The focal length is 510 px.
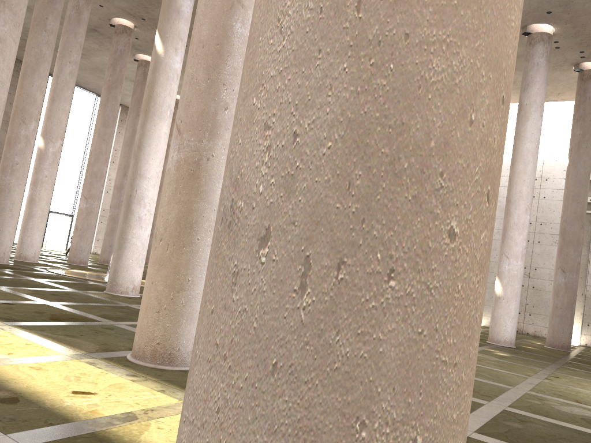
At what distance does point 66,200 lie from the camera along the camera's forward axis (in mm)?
32956

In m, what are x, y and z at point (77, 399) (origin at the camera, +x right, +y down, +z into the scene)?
(-1.82, 1.48, 4.26)

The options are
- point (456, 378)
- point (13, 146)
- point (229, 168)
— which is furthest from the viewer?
point (13, 146)

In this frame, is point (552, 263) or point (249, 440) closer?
point (249, 440)

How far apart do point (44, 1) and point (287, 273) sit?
1852 cm

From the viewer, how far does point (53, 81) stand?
61.8 feet

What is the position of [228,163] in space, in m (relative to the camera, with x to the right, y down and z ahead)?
(-0.19, -0.16, 1.42)

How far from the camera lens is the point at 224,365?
122cm

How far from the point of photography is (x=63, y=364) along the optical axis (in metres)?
5.30

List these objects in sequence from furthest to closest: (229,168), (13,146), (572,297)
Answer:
(572,297)
(13,146)
(229,168)

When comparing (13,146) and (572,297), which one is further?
(572,297)

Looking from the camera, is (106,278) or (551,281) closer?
(106,278)

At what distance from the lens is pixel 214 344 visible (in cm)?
127

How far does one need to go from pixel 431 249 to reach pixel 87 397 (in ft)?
13.4

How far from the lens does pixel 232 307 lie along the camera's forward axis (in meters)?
1.24

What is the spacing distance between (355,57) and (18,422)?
3.63 meters

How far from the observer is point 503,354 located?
13.4m

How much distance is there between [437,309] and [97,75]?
32401 millimetres

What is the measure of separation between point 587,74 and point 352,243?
21390 millimetres

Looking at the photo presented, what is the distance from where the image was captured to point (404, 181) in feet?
3.79

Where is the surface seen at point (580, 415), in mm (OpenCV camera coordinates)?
(3952, 2682, 7088)

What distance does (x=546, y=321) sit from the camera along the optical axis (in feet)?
75.5

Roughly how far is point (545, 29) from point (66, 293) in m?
16.7
